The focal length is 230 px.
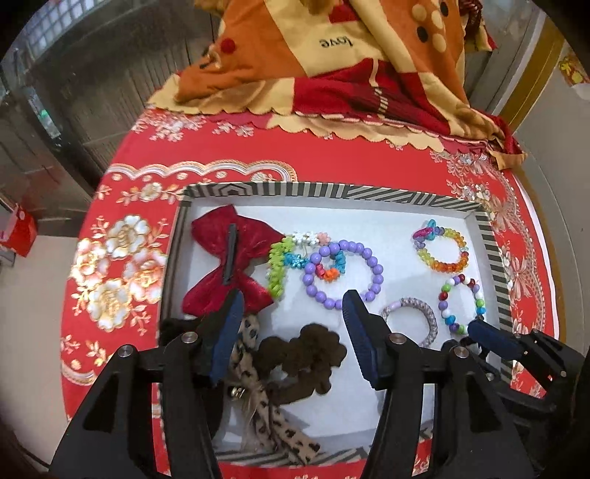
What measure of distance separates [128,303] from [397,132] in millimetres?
408

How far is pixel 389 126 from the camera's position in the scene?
28.9 cm

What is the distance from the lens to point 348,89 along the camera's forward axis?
0.913 feet

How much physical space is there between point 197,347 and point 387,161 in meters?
0.287

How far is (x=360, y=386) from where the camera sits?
0.157 metres

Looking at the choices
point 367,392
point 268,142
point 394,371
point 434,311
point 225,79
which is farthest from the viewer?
point 225,79

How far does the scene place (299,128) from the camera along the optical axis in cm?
27.4

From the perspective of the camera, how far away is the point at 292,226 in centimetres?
21.3

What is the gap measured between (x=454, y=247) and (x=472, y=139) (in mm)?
274

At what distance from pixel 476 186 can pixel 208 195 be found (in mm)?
377

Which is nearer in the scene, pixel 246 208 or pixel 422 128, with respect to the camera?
pixel 246 208

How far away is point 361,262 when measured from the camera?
7.96 inches

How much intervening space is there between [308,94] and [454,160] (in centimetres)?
25.2

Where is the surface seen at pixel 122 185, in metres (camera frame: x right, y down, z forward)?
(-0.219, -0.071, 0.228)

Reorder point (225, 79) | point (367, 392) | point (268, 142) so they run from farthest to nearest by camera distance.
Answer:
point (225, 79) → point (268, 142) → point (367, 392)

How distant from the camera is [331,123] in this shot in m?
0.280

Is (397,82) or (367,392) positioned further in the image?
(397,82)

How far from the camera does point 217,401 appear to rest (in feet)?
0.411

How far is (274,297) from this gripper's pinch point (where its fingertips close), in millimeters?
48

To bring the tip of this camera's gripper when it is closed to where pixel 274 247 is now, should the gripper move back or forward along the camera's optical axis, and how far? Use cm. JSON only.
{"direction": "forward", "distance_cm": 5.4}

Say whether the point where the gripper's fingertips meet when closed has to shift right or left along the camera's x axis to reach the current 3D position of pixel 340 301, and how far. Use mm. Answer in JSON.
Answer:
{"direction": "right", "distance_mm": 41}

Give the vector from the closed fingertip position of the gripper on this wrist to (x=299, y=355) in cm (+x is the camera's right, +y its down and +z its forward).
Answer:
(0.6, 4.7, 1.8)

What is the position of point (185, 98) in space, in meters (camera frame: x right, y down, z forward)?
(-0.175, -0.234, 0.289)

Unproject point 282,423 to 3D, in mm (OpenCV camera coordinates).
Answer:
(-7, 132, 125)

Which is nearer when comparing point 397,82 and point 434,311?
point 434,311

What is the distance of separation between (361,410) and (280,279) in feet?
0.448

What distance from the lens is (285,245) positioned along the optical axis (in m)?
0.191
